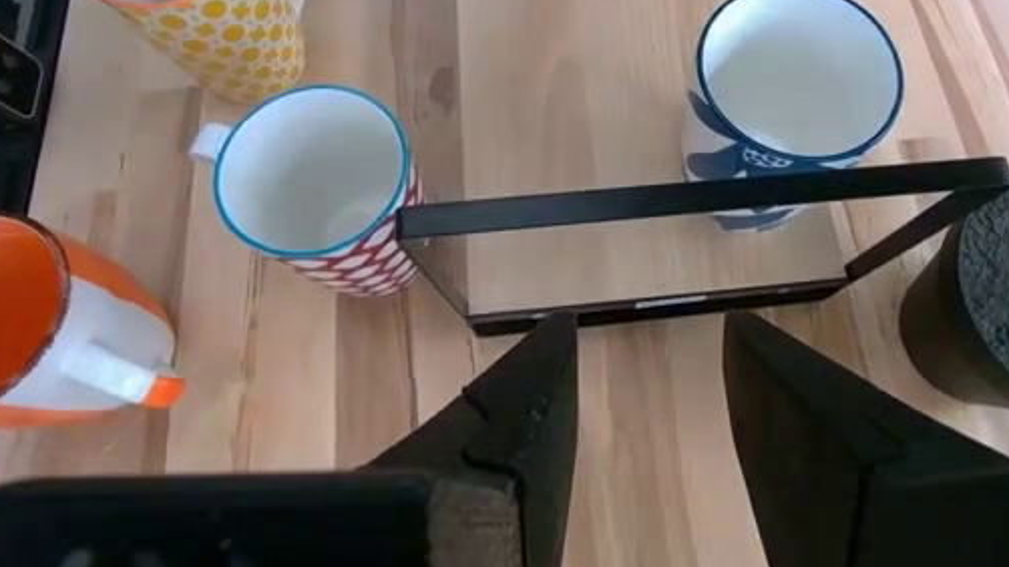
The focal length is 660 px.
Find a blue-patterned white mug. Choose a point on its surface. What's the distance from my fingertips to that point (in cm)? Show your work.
Where the fingertips would meet: pixel (656, 338), depth ≈ 10.9 cm
Blue-patterned white mug: pixel (796, 91), depth ≈ 28.0 cm
Ahead = object depth − fingertip depth = 28.0 − 10.9 = 17.1 cm
Right of the fingertips ≈ 7.7 cm
Down from the fingertips ≈ -7.7 cm
Straight-line distance = √(ahead² + right² + down²) = √(17.1² + 7.7² + (-7.7)²) = 20.3 cm
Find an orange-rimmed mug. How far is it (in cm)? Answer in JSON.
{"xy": [51, 358], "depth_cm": 26.1}
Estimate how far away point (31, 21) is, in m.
0.425
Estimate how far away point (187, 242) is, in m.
0.386
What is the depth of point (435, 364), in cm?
36.5
